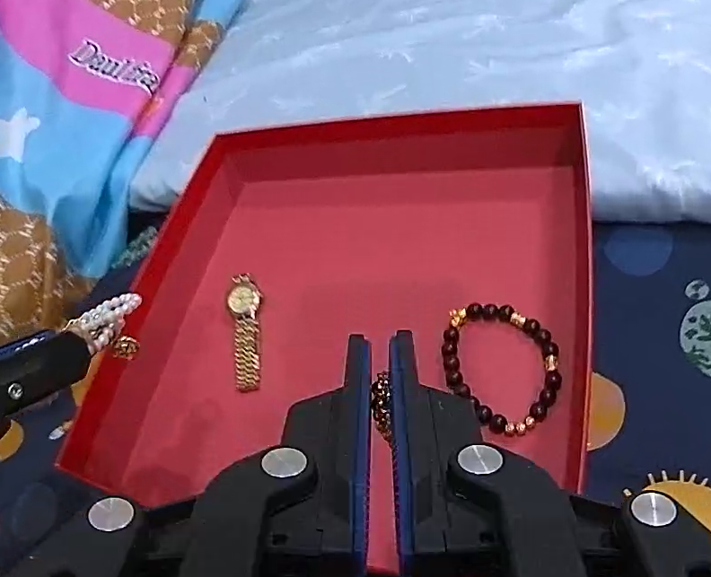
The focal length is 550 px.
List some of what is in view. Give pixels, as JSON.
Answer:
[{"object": "gold chain", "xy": [382, 403]}]

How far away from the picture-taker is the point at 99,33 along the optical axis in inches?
20.80

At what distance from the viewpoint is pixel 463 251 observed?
0.302 meters

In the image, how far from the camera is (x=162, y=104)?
1.671ft

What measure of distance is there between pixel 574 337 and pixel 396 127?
15.9cm

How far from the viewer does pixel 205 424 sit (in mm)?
292

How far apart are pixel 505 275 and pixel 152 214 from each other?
32.7cm

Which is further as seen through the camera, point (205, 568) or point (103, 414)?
point (103, 414)

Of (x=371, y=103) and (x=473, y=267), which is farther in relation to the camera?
(x=371, y=103)

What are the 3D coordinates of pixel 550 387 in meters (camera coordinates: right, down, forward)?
(0.087, 0.046, 0.239)

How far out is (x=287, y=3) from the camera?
685 millimetres

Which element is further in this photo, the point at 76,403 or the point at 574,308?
the point at 76,403

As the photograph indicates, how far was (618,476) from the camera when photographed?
0.214 meters

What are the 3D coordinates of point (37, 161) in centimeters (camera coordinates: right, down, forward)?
(-29.5, -10.8, 44.3)

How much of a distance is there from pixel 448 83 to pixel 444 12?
0.545ft

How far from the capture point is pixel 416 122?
0.310 meters

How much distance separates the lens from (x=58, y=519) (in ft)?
0.902

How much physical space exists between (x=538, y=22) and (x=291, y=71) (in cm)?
24.3
